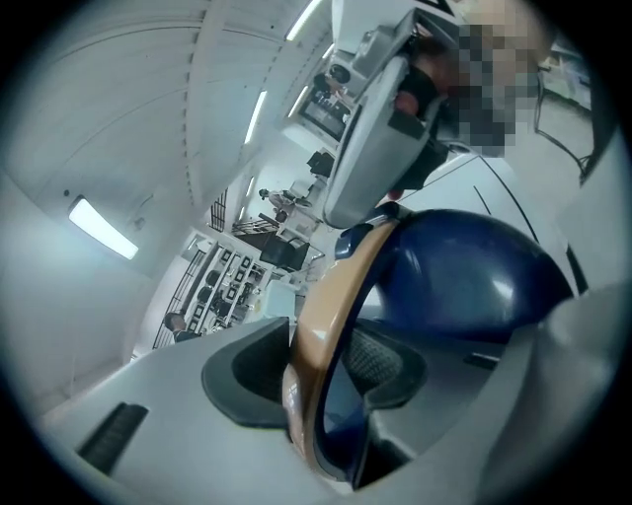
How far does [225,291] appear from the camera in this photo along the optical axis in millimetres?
2549

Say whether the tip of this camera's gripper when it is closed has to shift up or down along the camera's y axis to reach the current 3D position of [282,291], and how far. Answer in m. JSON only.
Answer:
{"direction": "down", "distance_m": 0.632}

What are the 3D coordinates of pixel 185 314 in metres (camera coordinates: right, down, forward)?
(-2.422, 1.253, 2.136)

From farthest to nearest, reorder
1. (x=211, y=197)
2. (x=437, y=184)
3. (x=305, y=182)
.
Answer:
1. (x=305, y=182)
2. (x=211, y=197)
3. (x=437, y=184)

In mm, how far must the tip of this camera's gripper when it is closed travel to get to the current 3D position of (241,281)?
3067

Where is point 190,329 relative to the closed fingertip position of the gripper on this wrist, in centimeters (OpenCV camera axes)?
(-219.2, 140.1, 185.8)

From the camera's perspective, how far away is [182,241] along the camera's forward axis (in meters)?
2.585

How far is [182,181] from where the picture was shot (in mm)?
1996

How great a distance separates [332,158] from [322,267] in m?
2.039

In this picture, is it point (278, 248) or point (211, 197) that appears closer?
point (278, 248)

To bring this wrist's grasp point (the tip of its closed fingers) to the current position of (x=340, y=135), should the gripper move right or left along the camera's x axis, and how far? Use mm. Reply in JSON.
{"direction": "right", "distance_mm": 1122}

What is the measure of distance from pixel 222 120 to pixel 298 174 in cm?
327.5

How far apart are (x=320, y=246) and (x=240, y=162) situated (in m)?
3.550

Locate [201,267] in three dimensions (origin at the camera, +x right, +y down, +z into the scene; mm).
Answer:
(-2129, 384, 2423)

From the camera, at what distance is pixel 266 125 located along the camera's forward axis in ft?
12.347

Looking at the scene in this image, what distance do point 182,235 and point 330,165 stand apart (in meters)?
3.398

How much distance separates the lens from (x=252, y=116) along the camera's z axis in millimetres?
2186

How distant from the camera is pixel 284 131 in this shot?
4017mm

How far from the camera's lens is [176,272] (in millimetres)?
5900

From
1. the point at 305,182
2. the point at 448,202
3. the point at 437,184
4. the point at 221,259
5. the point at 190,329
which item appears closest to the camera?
the point at 448,202

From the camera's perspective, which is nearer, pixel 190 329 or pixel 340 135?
pixel 190 329

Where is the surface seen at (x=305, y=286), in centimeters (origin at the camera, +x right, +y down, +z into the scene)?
(-15.9, 71.0, 265.2)

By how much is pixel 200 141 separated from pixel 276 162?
10.509 feet

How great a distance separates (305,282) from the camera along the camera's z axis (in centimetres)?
272.5

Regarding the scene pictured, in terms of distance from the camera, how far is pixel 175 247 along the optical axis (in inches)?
96.54

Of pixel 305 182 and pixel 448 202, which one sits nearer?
pixel 448 202

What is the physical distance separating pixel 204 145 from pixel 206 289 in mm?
2620
